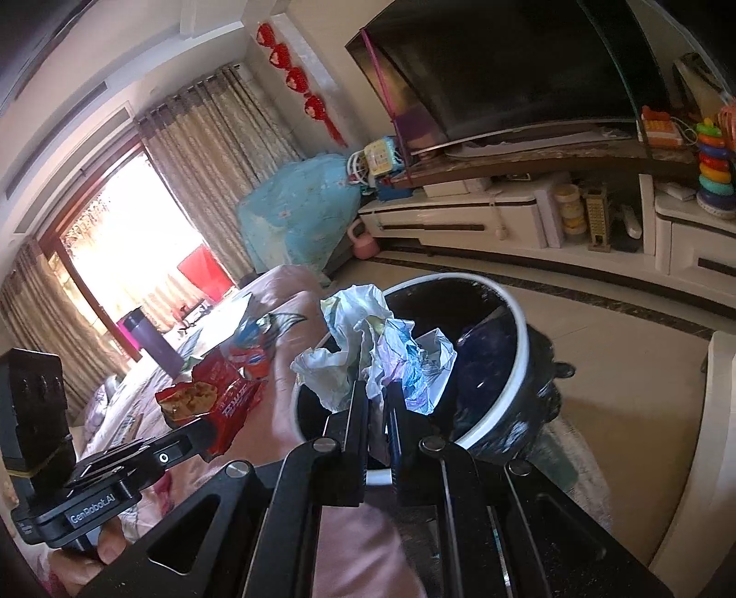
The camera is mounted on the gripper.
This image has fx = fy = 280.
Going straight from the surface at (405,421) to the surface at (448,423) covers 10.3 cm.
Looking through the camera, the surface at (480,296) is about 22.0 cm away.
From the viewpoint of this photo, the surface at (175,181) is 176.7 cm away.
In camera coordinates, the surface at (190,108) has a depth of 158.6 cm.
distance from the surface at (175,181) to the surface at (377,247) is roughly 185.3 cm
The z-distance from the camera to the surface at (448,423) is 17.9 cm.
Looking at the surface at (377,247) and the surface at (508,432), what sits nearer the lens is the surface at (508,432).
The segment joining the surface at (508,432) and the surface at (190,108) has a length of 290.4 cm.
